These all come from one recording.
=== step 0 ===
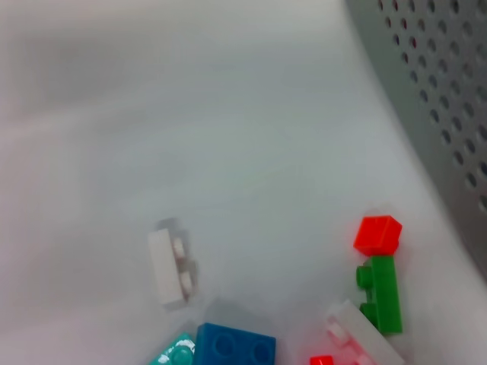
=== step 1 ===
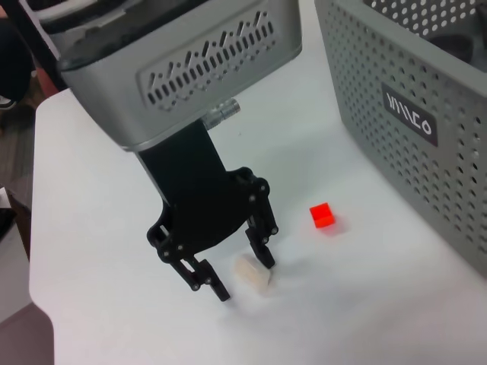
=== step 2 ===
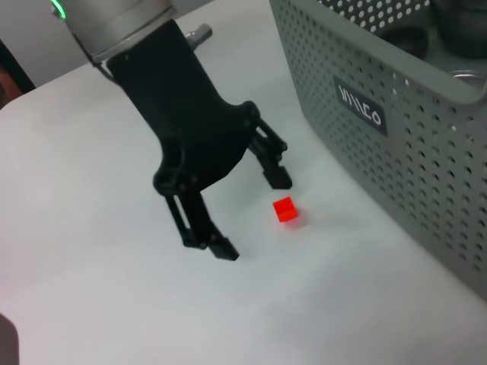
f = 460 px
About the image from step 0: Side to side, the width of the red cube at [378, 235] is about 0.7 in.
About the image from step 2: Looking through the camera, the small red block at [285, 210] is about 14.5 in away.
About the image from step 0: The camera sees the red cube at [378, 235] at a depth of 7.9 in.
